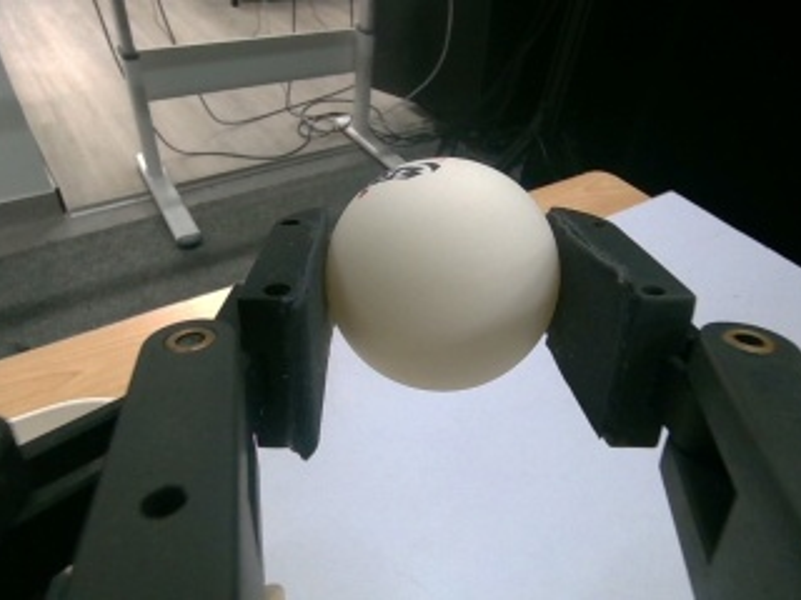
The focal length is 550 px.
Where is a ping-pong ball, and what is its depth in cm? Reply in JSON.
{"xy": [441, 263], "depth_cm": 9.5}
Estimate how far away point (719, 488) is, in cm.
7.3
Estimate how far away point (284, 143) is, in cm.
210.1
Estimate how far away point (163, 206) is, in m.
1.630
